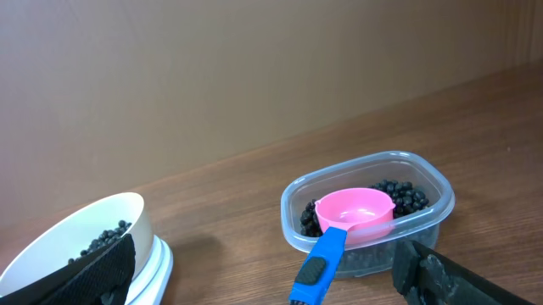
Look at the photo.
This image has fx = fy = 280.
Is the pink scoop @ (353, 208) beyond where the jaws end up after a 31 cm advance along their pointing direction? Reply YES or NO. NO.
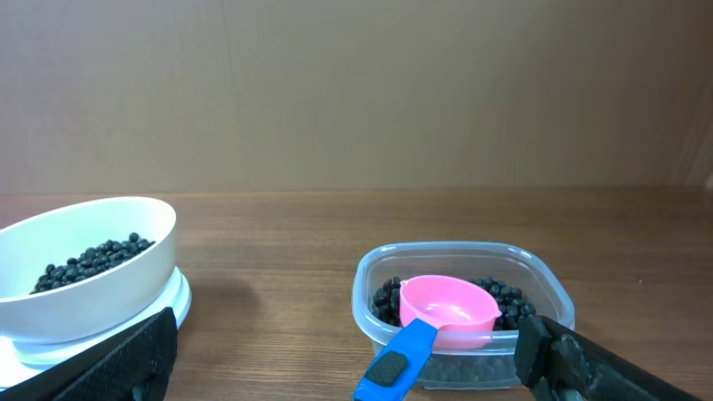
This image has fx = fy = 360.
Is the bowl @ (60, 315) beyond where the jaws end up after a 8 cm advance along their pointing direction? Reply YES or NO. YES.
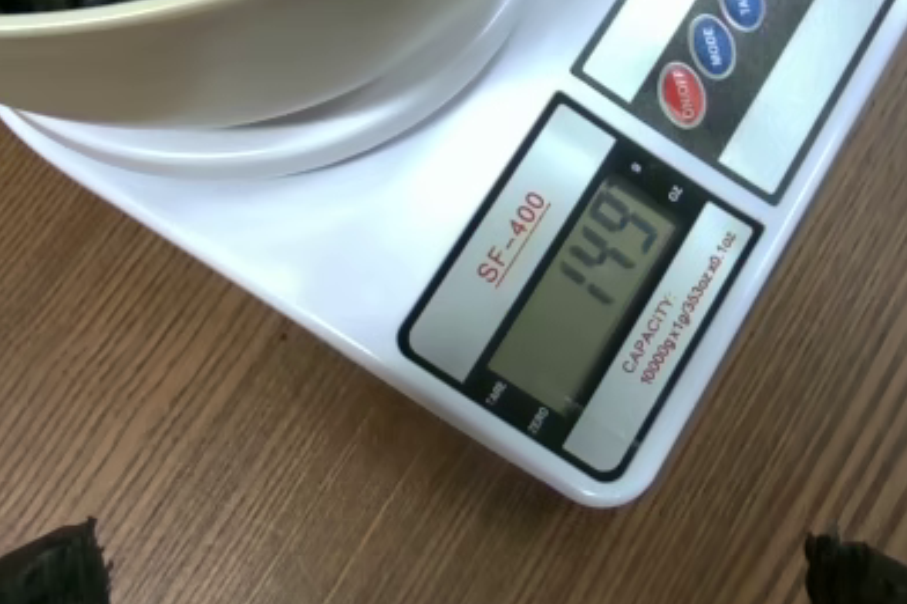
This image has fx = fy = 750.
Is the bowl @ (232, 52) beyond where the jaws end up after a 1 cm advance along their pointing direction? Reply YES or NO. YES.
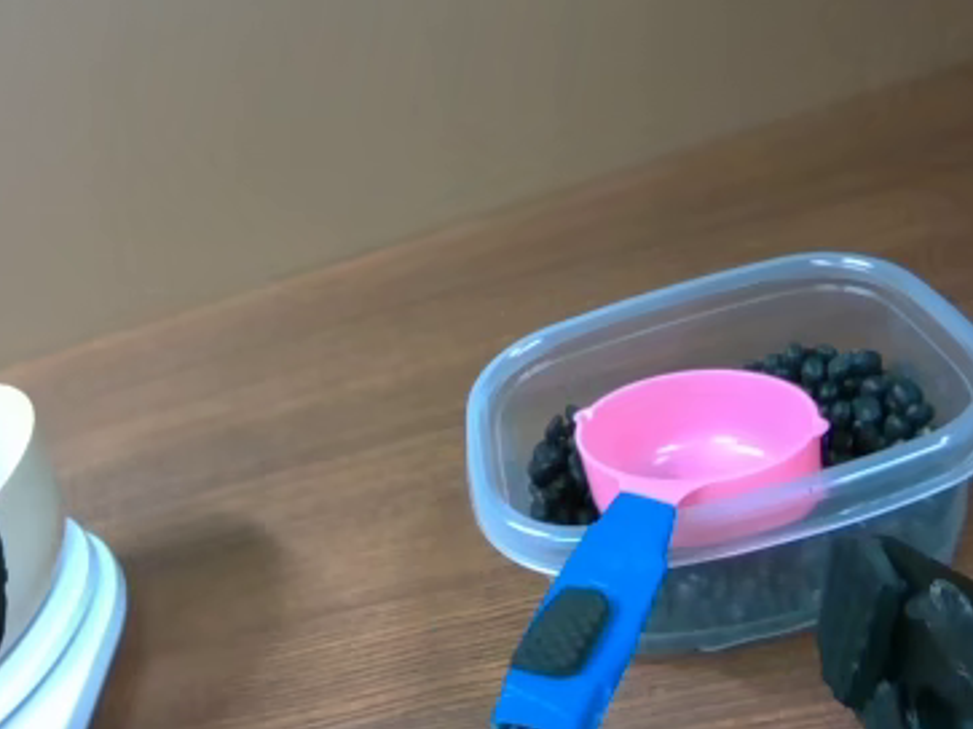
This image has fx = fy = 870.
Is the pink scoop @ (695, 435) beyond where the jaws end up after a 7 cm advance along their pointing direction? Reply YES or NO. YES.
